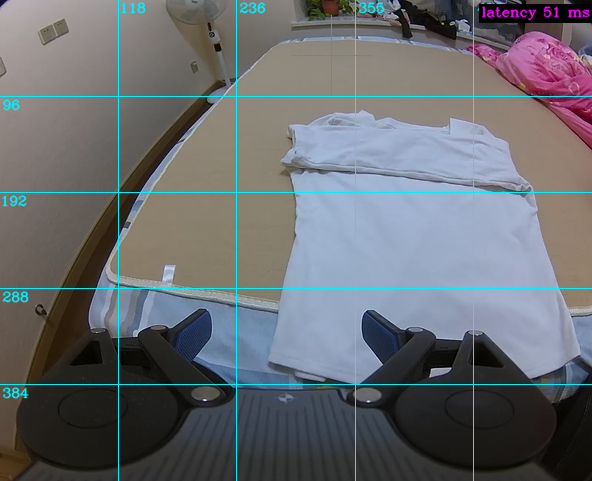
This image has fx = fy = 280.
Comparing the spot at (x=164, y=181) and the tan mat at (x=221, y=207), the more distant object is the spot at (x=164, y=181).
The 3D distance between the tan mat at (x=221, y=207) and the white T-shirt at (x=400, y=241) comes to 30.5cm.
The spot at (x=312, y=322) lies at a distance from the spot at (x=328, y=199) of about 20.2cm.
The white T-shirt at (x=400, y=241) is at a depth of 37.5cm.
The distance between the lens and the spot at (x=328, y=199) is 43.7cm.
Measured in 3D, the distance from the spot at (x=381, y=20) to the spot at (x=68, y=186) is 239.7cm.
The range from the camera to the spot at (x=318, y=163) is 47.6cm.
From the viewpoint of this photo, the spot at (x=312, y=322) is 33.2cm away.
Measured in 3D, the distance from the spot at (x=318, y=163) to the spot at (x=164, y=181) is 34.7cm.
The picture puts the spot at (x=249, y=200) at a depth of 47.8cm.
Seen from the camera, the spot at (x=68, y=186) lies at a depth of 102.4cm.
